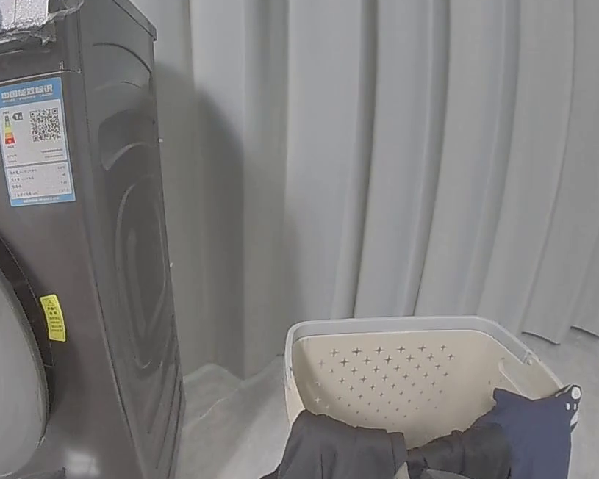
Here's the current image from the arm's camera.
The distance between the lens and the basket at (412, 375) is 65.8 cm.
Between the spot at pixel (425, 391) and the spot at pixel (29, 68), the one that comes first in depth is the spot at pixel (29, 68).
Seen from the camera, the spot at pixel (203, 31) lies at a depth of 74.6 cm.
